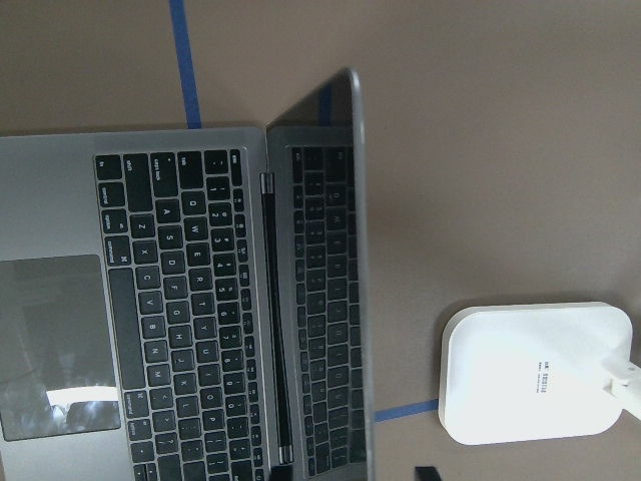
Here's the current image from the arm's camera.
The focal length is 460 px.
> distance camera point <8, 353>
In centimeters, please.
34.3cm
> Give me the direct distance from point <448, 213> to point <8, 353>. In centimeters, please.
35.4cm
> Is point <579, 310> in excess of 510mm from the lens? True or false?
False
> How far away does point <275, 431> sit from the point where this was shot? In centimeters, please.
38.1cm
